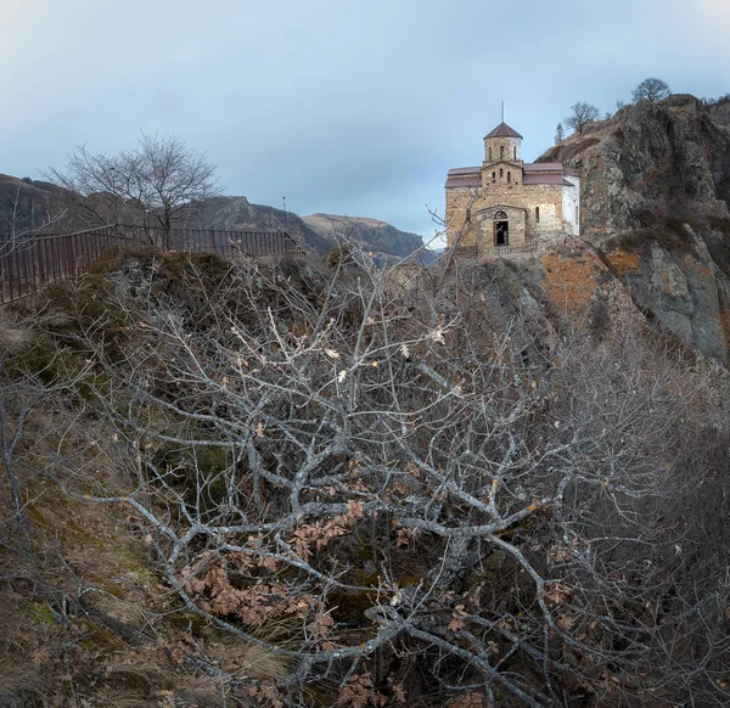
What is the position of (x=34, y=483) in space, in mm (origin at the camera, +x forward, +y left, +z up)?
(5707, 2941, -1154)

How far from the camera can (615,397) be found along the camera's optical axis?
8.72 meters

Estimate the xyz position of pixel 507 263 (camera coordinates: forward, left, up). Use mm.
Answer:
(35031, -7812, 4953)

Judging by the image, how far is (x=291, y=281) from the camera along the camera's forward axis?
1223cm

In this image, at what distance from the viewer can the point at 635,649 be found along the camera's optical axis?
607cm

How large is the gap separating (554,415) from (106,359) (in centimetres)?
581

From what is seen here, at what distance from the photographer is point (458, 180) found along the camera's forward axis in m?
42.8

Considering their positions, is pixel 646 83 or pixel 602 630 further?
pixel 646 83

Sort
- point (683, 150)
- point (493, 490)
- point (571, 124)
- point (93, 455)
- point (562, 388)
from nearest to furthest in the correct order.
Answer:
point (493, 490)
point (93, 455)
point (562, 388)
point (683, 150)
point (571, 124)

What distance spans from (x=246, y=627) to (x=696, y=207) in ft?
172

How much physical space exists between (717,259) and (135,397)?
157 ft

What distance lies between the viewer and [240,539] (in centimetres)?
599

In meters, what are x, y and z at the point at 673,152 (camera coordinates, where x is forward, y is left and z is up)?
(51.56, -24.81, 16.20)

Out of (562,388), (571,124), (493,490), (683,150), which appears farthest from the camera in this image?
(571,124)

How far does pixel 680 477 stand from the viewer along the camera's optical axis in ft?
34.4

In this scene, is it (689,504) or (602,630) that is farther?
(689,504)

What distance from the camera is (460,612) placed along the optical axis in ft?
17.6

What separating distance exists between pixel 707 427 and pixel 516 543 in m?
10.6

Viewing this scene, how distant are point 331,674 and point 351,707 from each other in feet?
1.19

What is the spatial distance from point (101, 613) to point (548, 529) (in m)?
4.48

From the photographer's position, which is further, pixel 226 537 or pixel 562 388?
pixel 562 388

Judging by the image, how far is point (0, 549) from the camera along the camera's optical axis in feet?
15.5

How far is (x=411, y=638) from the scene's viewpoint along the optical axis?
6.02 meters
